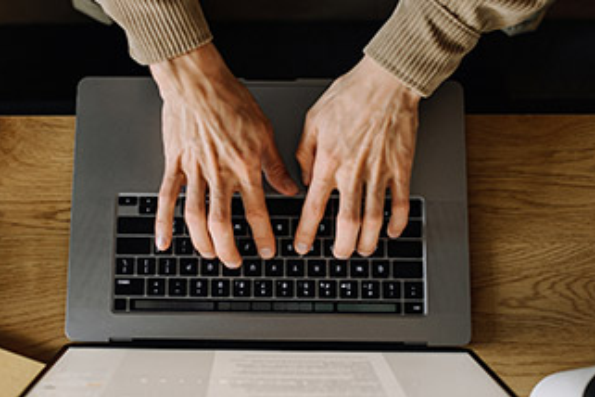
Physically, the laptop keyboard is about 27.3 cm in length.
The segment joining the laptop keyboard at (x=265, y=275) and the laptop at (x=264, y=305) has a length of 2.7 cm.
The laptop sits 58.7 cm from the camera.
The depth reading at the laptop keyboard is 59.0 cm.
